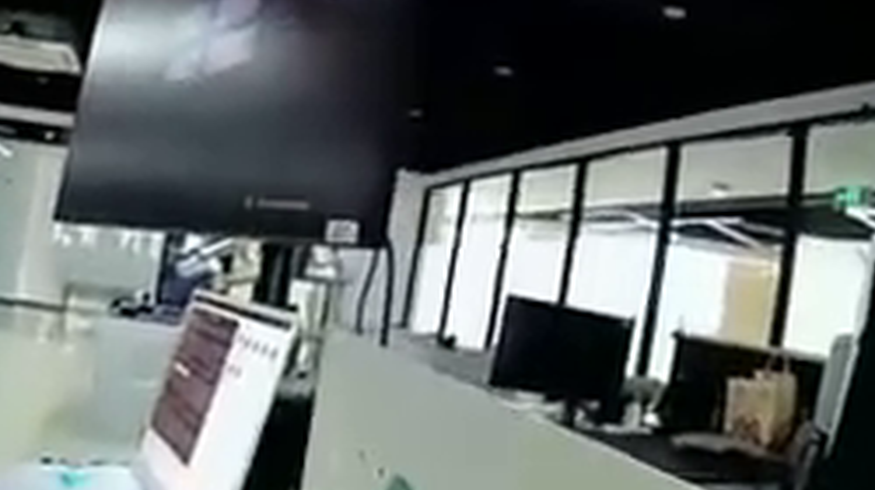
Prompt: Any idea how wide the monitor located at <561, 355> is (centimeters)? Just the number.
Response: 36

Prompt: Tell me the distance from the camera to the monitor located at <561, 355>. Use centimeters. Just the number.
Response: 281

